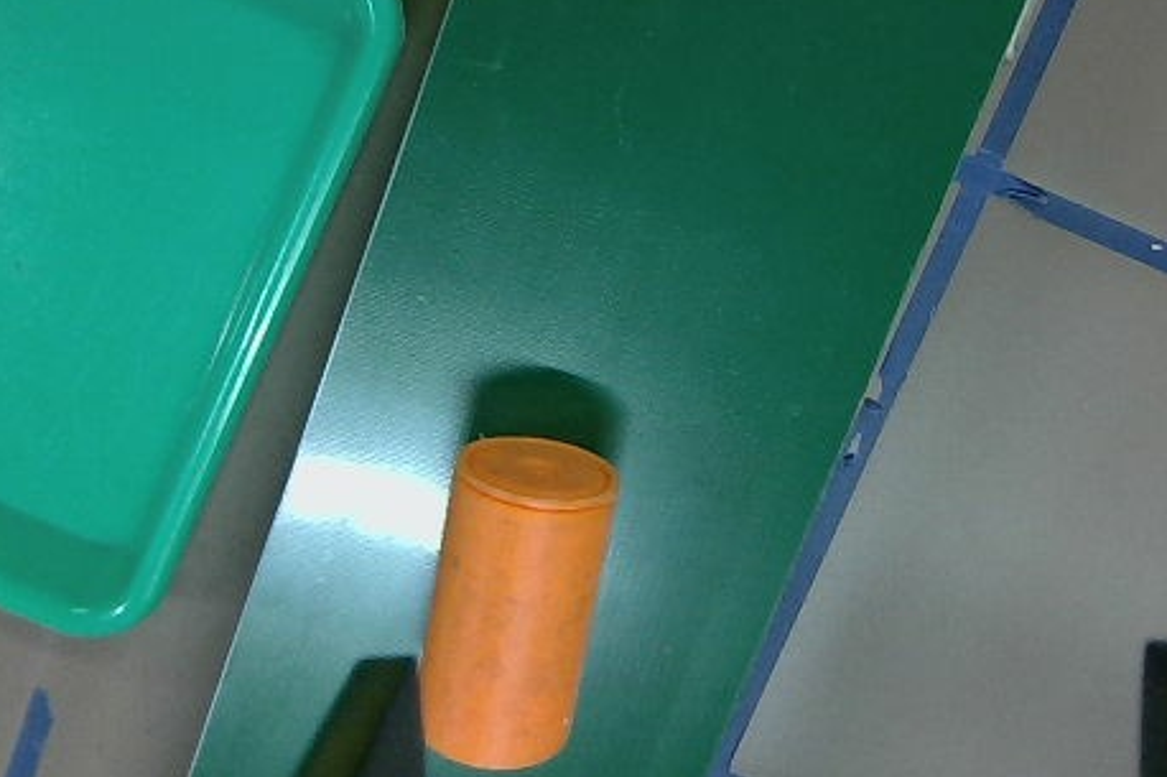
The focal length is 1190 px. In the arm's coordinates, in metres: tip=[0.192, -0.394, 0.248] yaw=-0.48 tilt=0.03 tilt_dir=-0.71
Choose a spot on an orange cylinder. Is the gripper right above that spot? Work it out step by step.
Orange cylinder: at (531, 503)
Spot straight below the gripper: (709, 373)
Error right in the image ≈ -0.050 m
Error up in the image ≈ -0.028 m
Image right, in the arm's axes = (cos(yaw), sin(yaw)) = (cos(-0.48), sin(-0.48)) = (0.887, -0.462)
Image up, in the arm's axes = (-sin(yaw), cos(yaw)) = (0.462, 0.887)
Move = error right × image right + error up × image up = -0.050 × (0.887, -0.462) + (-0.028) × (0.462, 0.887) = (-0.057, -0.002) m
Goal = tip + move = (0.192, -0.394) + (-0.057, -0.002) = (0.135, -0.396) m
Distance to move = √((-0.057)² + (-0.002)²) = 0.057 m
Lined up (within 0.02 m)? 0.057 ≥ 0.02, so no
